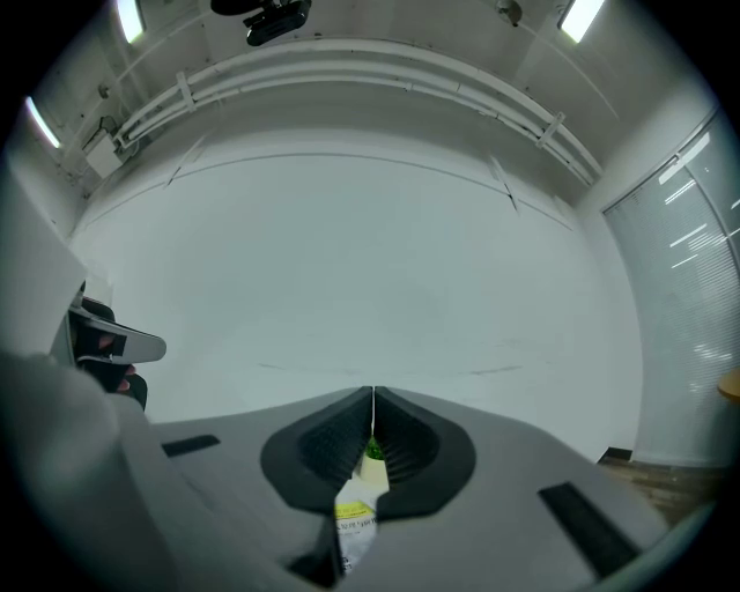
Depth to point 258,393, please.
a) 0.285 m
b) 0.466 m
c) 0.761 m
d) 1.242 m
b
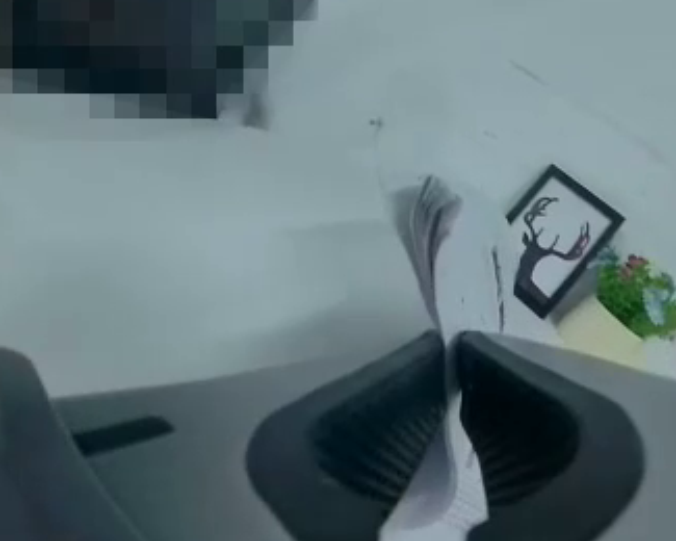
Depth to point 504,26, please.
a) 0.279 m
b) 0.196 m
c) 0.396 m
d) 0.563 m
c
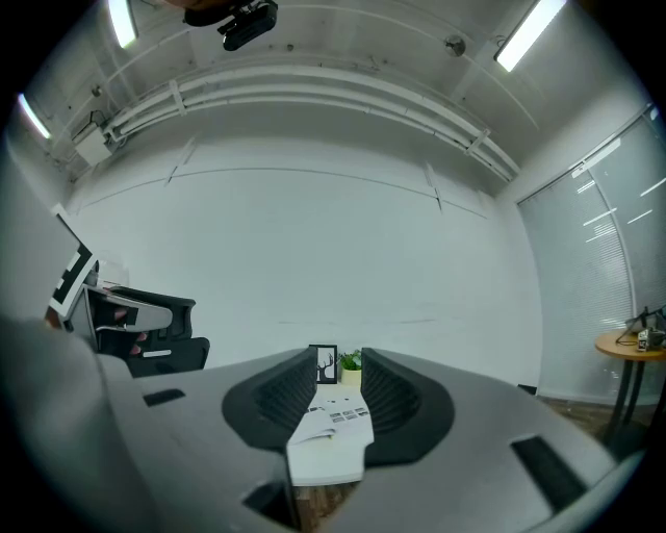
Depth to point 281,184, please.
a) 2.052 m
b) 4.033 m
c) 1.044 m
c
